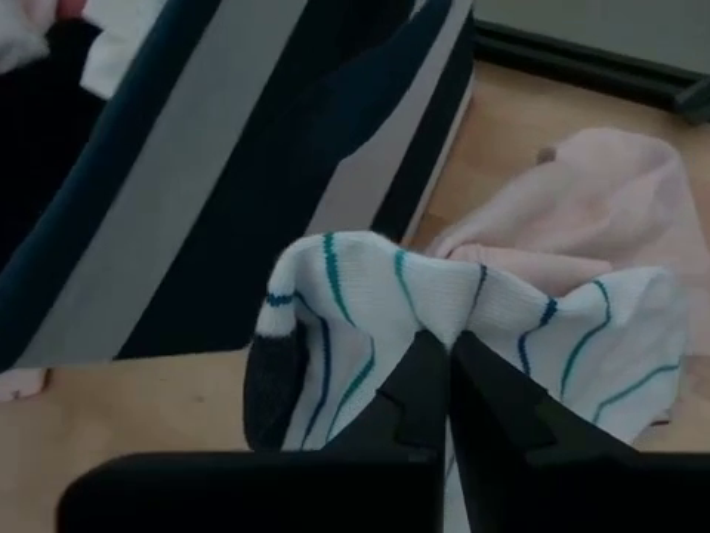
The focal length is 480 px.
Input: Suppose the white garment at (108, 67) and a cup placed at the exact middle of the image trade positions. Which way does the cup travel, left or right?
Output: left
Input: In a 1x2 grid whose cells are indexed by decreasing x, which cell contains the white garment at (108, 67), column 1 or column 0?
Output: column 1
